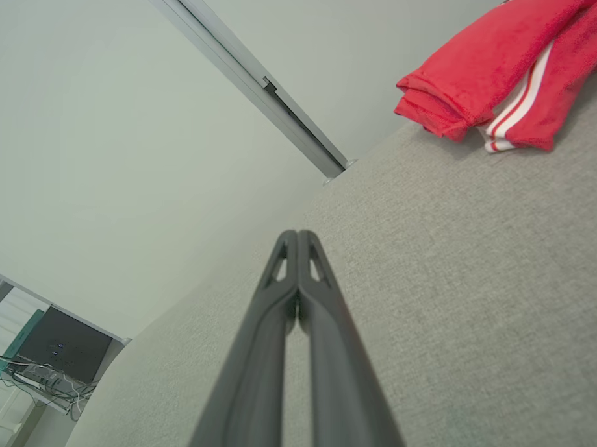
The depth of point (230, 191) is 796 mm.
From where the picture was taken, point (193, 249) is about 911 mm away.
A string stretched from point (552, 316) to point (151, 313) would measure 1161 mm.
